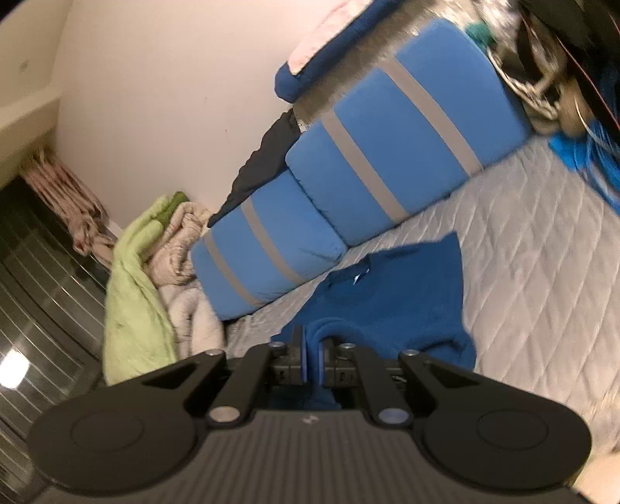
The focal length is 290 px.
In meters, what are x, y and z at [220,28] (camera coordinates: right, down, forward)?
(-0.311, -0.822, 0.738)

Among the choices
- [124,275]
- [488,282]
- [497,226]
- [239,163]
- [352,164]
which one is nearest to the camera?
[488,282]

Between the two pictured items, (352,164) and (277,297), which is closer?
(352,164)

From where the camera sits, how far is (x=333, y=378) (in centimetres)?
9.1

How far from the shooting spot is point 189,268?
3.472 feet

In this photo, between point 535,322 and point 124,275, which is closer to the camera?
point 535,322

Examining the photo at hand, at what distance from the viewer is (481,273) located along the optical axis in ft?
1.26

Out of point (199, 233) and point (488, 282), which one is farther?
point (199, 233)

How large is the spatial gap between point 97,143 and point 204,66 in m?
0.86

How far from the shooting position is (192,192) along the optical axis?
1.27m

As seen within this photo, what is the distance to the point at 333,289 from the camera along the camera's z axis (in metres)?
0.70

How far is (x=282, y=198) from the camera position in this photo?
792mm

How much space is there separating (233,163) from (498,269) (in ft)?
3.42

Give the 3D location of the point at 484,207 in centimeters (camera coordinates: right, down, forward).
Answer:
(32.2, -9.9, 45.1)

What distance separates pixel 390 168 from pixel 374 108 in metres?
0.14

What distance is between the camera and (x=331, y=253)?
2.560 feet

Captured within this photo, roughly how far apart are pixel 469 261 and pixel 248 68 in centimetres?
92.2

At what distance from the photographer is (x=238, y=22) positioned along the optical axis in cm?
71.5

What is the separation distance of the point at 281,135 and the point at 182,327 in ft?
2.29

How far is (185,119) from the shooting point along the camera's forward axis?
3.355 ft

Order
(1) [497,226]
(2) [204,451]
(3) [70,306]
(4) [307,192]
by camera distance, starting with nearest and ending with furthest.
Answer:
(2) [204,451], (1) [497,226], (4) [307,192], (3) [70,306]

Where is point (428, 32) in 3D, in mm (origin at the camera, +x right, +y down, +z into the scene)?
(255, -484, 425)

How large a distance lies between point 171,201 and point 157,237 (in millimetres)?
228
